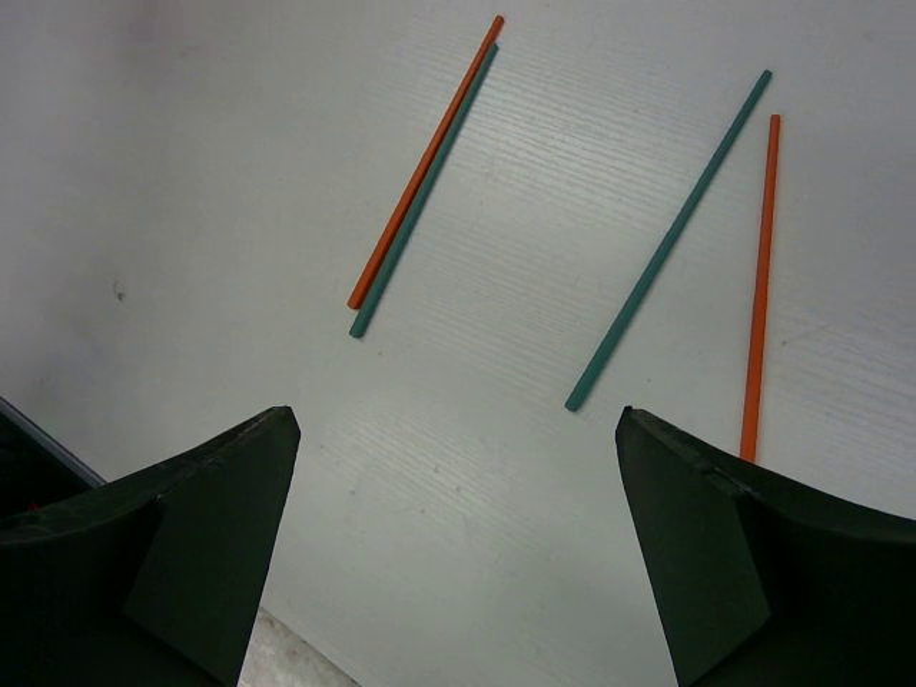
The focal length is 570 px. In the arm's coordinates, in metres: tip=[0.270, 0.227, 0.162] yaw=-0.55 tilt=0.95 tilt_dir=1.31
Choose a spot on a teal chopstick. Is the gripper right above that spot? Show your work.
Teal chopstick: at (669, 239)
Going straight down, the gripper lands at: (571, 389)
Gap right in the image ~ 0.050 m
Gap up in the image ~ 0.074 m
Image right, in the arm's axes = (cos(yaw), sin(yaw)) = (cos(-0.55), sin(-0.55)) = (0.853, -0.523)
Image up, in the arm's axes = (-sin(yaw), cos(yaw)) = (0.523, 0.853)
Move = gap right * image right + gap up * image up = 0.050 * (0.853, -0.523) + 0.074 * (0.523, 0.853) = (0.081, 0.037) m
New position = tip + move = (0.270, 0.227) + (0.081, 0.037) = (0.351, 0.264) m
Distance to move = sqrt(0.081**2 + 0.037**2) = 0.089 m
Lined up (within 0.02 m)? 0.089 >= 0.02, so no
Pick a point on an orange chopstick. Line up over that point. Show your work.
Orange chopstick: at (762, 256)
Going straight down, the gripper lands at: (571, 389)
Gap right in the image ~ 0.090 m
Gap up in the image ~ 0.063 m
Image right, in the arm's axes = (cos(yaw), sin(yaw)) = (cos(-0.55), sin(-0.55)) = (0.853, -0.523)
Image up, in the arm's axes = (-sin(yaw), cos(yaw)) = (0.523, 0.853)
Move = gap right * image right + gap up * image up = 0.090 * (0.853, -0.523) + 0.063 * (0.523, 0.853) = (0.110, 0.007) m
New position = tip + move = (0.270, 0.227) + (0.110, 0.007) = (0.380, 0.234) m
Distance to move = sqrt(0.110**2 + 0.007**2) = 0.110 m
Lined up before moving (within 0.02 m)? 0.110 >= 0.02, so no
